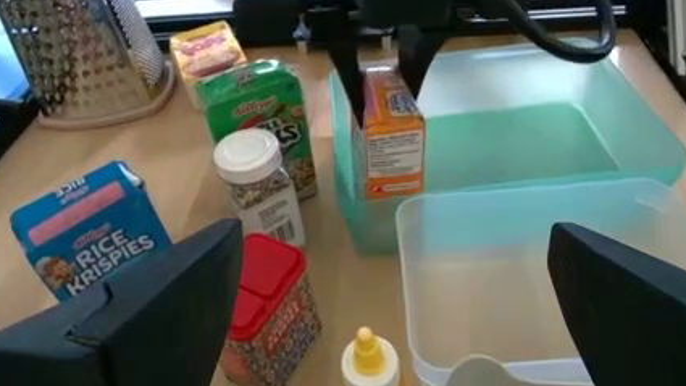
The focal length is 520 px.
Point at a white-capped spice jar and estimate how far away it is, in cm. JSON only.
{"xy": [249, 154], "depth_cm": 36.0}
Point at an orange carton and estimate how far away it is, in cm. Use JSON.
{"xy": [389, 138], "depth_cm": 34.2}
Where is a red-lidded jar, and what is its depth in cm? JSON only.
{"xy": [278, 325], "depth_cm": 31.1}
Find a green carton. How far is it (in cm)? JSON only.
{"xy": [252, 97], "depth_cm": 39.5}
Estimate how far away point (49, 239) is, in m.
0.293
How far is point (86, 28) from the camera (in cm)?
53.8
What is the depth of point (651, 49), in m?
0.607
